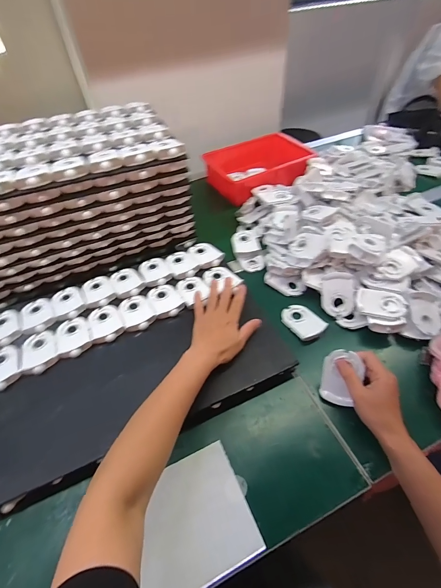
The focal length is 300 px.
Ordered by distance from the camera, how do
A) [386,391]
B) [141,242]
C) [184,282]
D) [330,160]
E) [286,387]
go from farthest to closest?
[330,160]
[141,242]
[184,282]
[286,387]
[386,391]

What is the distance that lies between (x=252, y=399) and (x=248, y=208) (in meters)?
0.513

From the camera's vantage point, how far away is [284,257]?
25.58 inches

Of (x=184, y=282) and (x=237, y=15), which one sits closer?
(x=184, y=282)

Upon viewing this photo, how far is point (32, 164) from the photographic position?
1.792 ft

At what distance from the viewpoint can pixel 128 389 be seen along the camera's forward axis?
490mm

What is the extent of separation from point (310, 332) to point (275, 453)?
0.219 metres

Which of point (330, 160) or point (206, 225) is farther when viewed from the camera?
point (206, 225)

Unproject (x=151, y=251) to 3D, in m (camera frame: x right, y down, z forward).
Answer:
(-0.169, -0.102, 0.723)

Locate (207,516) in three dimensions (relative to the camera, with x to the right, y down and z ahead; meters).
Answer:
(-0.016, 0.280, 0.374)

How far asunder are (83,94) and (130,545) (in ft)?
5.666

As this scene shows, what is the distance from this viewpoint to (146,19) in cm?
101.6

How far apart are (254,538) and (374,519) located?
0.484 metres

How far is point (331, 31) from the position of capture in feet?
3.778

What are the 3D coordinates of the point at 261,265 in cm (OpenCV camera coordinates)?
(9.4, -6.6, 68.5)

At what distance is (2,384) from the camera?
0.478 m

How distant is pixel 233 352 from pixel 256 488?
0.187 metres

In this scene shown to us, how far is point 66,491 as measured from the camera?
406mm

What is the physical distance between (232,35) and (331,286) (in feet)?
3.479

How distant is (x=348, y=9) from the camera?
3.508ft

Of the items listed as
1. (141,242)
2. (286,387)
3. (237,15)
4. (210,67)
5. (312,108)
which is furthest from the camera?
(312,108)

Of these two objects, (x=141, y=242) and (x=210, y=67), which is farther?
(x=210, y=67)

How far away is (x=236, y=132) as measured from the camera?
1296 mm
